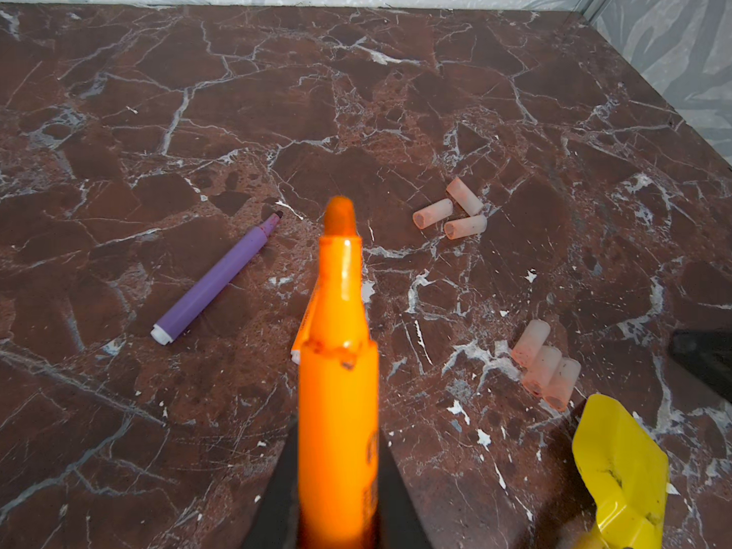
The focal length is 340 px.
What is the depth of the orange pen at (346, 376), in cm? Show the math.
Real span ≈ 1.3 cm
Edge pixels: (299, 376), (378, 377)
Apparent span = √((378 - 299)² + (377 - 376)²) = 79 px
Distance = focal length × real span / apparent span = 340 × 1.3 / 79 = 5.6 cm
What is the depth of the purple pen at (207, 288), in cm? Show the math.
Real span ≈ 12.0 cm
Edge pixels: (155, 340), (282, 216)
Apparent span = √((282 - 155)² + (340 - 216)²) = 177 px
Distance = focal length × real span / apparent span = 340 × 12.0 / 177 = 23.1 cm
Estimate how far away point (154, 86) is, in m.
0.326
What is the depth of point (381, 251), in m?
0.288
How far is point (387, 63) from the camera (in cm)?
41.6
